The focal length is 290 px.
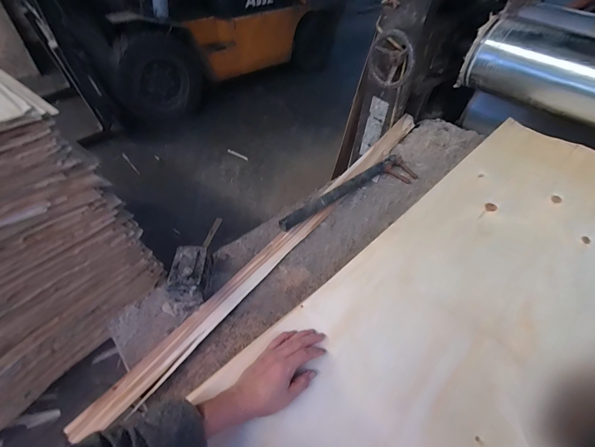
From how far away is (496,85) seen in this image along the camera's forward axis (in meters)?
0.906

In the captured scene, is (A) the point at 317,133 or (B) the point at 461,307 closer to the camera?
(B) the point at 461,307

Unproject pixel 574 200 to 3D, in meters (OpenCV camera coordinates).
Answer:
(0.656, -0.055, 0.690)

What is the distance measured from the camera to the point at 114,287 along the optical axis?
1.126 m

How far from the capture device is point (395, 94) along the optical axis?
3.209ft

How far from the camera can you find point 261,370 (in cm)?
43.1

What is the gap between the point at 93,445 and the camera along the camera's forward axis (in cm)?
32.0

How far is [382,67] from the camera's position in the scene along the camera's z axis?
955mm

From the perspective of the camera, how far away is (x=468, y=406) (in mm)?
427

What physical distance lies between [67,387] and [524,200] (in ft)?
5.631

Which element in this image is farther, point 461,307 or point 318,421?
point 461,307

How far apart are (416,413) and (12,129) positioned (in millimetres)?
1039

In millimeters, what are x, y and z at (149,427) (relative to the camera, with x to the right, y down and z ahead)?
(-178, 244, 349)

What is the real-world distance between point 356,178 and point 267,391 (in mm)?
593

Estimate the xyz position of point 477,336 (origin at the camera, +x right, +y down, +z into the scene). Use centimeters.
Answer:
(30.2, 18.8, 48.9)

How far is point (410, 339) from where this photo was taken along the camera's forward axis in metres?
0.492

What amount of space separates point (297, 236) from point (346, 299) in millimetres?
241

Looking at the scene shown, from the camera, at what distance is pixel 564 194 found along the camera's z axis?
0.705 m

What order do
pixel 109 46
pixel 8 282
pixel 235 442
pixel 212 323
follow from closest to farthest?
pixel 235 442
pixel 212 323
pixel 8 282
pixel 109 46

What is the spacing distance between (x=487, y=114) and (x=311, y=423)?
1.210 metres

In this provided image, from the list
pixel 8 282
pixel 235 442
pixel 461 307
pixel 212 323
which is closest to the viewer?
pixel 235 442

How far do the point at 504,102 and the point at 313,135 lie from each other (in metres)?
1.409
